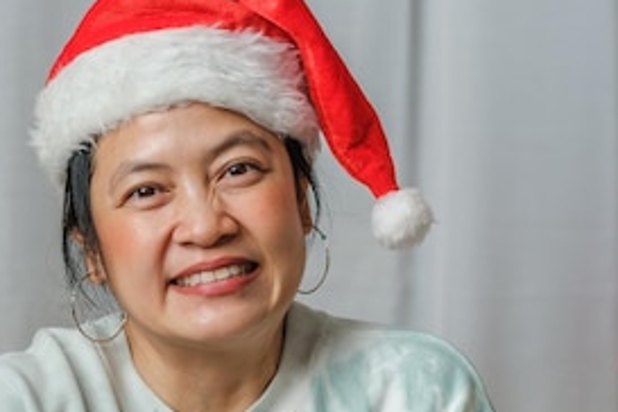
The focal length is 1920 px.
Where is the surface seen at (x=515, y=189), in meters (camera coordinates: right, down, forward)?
(0.29, -0.02, 2.74)

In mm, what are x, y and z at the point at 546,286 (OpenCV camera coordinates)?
(337, 115, 2755)

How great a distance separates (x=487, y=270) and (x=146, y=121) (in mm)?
1149

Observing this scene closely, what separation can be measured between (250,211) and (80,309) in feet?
3.08

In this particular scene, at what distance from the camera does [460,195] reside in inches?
106

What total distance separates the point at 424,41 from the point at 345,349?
44.2 inches

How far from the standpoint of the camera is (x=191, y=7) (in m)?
1.70

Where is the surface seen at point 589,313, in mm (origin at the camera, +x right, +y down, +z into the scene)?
(401, 155, 2777)

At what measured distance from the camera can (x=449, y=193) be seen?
270cm

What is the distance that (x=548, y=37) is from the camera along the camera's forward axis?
2789 millimetres

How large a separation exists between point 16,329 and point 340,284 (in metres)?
0.45

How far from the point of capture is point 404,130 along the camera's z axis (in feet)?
9.06

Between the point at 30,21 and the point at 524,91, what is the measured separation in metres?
0.71

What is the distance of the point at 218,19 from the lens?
5.52 ft

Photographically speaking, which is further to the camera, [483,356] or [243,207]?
[483,356]

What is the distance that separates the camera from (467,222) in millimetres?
2704

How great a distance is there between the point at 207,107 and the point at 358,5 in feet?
3.70

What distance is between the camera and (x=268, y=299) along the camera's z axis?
1.61 meters

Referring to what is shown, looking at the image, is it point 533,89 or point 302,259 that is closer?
point 302,259

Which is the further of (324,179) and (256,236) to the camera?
(324,179)

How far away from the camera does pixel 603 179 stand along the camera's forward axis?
2.78m
